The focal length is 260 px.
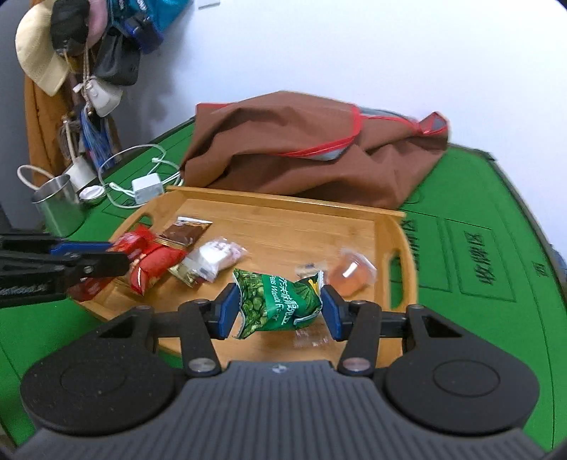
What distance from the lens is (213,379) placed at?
49 millimetres

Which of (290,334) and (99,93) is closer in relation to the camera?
(290,334)

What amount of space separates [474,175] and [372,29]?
47.8 centimetres

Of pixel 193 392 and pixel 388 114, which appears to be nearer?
pixel 193 392

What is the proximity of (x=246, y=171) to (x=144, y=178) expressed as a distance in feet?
0.73

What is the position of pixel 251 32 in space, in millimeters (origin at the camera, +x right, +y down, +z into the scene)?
(-88, -605, 663)

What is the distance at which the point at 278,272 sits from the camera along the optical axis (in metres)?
0.30

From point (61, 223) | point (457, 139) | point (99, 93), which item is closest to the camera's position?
point (61, 223)

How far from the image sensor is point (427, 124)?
593mm

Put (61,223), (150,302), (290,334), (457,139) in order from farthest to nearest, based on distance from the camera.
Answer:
(457,139), (61,223), (150,302), (290,334)

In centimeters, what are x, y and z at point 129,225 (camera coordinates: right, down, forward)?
(-20.8, 0.0, 32.8)

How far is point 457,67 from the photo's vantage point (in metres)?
0.52

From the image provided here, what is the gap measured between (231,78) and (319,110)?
1.718 ft

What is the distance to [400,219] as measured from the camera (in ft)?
1.13

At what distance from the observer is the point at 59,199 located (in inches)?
13.48

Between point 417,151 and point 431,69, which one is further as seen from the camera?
point 431,69

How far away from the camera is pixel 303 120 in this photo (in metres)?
0.39

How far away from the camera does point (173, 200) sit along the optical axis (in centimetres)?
40.5

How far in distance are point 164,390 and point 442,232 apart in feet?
1.37

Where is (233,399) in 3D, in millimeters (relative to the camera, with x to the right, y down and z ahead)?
(-9, 34, 43)

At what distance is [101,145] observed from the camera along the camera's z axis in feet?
2.33

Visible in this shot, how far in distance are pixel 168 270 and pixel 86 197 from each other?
1.066ft

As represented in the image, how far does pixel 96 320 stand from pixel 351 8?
881 millimetres
